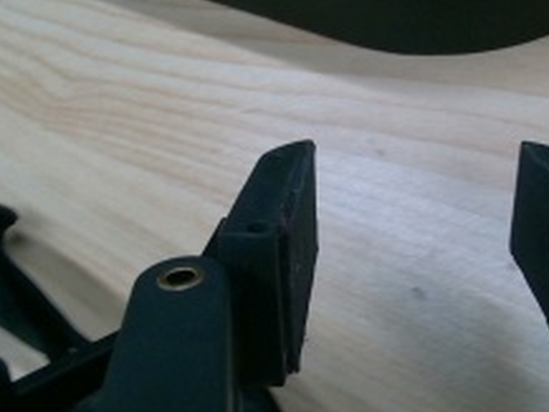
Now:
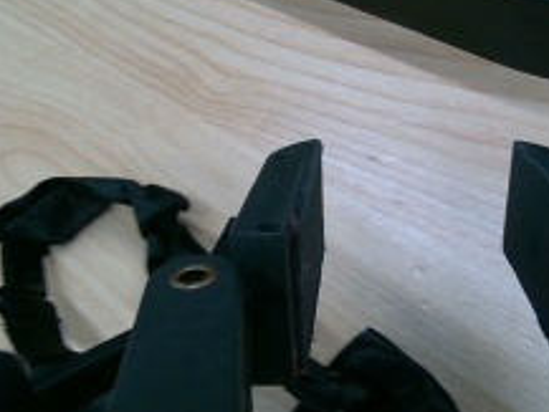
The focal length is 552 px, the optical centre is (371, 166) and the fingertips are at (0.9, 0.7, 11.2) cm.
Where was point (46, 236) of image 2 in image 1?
out of view
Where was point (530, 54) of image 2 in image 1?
[379, 31]
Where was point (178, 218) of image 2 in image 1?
[6, 232]
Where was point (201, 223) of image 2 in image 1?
[35, 235]
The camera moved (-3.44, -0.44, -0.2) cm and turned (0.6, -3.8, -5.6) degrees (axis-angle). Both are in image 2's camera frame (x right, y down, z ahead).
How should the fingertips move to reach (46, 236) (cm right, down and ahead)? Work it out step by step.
In image 1: out of view, so can't triangulate
Depth by eye ≈ 15.2 cm
Right of the camera = (x - centre x) · depth / focal length = (46 - 371) · 15.2 / 552 = -8.9 cm
Down from the camera = (y - centre y) · depth / focal length = (236 - 166) · 15.2 / 552 = 1.9 cm
Offset = (right, down, depth) - fingertips = (-8.9, 1.9, 15.2) - (0.9, 0.7, 11.2) = (-9.8, 1.2, 4.0) cm
Would the fingertips close on that exact spot? no
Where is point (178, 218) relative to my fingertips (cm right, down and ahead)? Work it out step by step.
In image 1: (6, 232)
Lens distortion: small
Without the rotation = (6, 232) rotated by (-0.6, 3.8, 5.6) degrees = (51, 202)
Disparity in x = 51 - 178 = -127 px
Pixels from centre = 51 - 371 = -320 px
Depth = (focal length · move right - pixels from centre · move ahead) / disparity = (552 · (-3.44) - (-320) · (-0.2)) / (-127) = (-1898.88 - 64) / (-127) = -1962.88 / (-127) = 15.5 cm
Right of the camera = (x - centre x) · depth / focal length = (178 - 371) · 15.5 / 552 = -5.4 cm
Down from the camera = (y - centre y) · depth / focal length = (218 - 166) · 15.5 / 552 = 1.5 cm
Offset = (right, down, depth) - fingertips = (-5.4, 1.5, 15.5) - (0.9, 0.7, 11.2) = (-6.3, 0.8, 4.3) cm
Would the fingertips close on that exact spot? no
